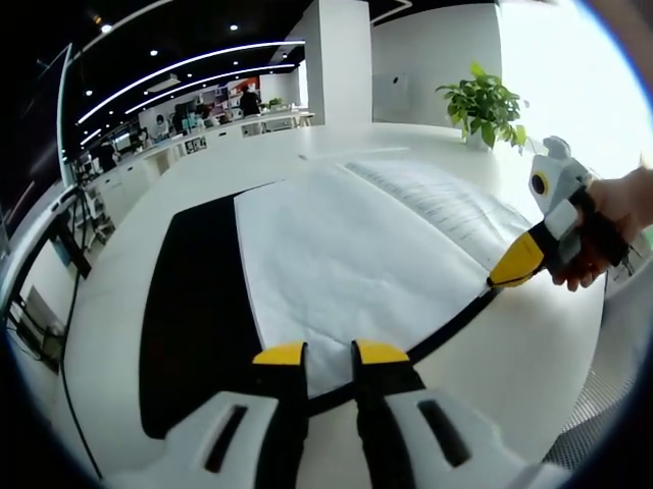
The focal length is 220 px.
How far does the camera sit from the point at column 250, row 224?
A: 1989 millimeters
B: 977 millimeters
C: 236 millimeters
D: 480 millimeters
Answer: C: 236 millimeters
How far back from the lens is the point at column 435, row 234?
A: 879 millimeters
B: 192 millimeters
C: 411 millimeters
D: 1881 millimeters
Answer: B: 192 millimeters
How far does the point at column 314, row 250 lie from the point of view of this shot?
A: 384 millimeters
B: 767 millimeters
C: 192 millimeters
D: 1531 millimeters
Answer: C: 192 millimeters
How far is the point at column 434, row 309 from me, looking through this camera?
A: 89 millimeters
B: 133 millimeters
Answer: B: 133 millimeters
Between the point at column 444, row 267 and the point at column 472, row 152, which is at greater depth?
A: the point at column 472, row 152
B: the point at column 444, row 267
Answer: A: the point at column 472, row 152
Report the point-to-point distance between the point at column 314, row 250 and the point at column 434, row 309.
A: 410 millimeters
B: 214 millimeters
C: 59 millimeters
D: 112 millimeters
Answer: D: 112 millimeters
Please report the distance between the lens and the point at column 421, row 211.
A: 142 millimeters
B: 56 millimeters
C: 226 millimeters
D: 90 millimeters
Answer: C: 226 millimeters
